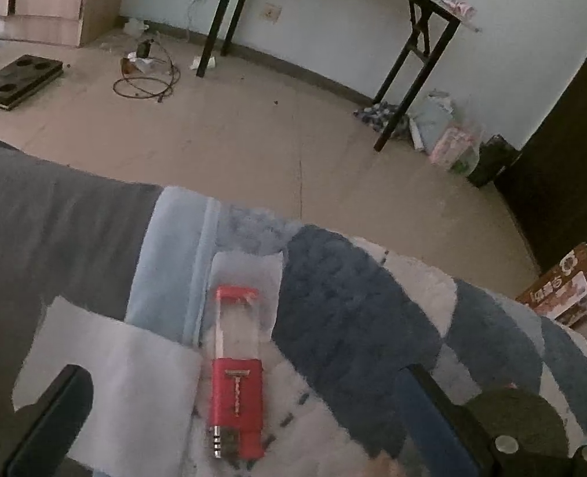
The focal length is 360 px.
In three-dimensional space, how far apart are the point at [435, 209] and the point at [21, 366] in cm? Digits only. 148.6
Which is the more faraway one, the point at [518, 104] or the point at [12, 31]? point at [518, 104]
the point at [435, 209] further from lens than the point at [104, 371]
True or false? true
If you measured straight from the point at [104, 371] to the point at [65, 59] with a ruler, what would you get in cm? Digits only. 145.7
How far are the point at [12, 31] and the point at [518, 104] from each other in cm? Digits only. 257.2
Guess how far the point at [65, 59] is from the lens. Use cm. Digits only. 106.9
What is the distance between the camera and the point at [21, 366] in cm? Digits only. 11.3
